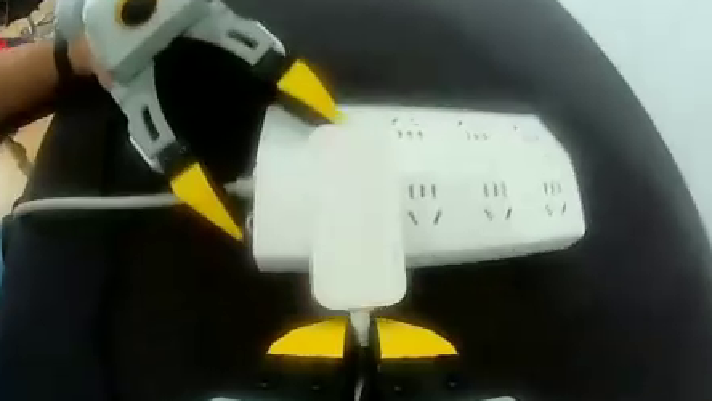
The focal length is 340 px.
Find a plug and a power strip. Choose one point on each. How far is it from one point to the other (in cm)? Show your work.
Plug: pixel (358, 214), depth ≈ 12.1 cm
Power strip: pixel (497, 202), depth ≈ 18.0 cm
Offset across the image ≈ 7.8 cm
Depth offset = 18.0 − 12.1 = 5.9 cm
Distance = √(offset across the image² + depth offset²) = √(7.8² + 5.9²) = 9.8 cm
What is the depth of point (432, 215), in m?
0.17
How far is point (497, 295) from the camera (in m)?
0.18
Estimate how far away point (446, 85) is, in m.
0.28
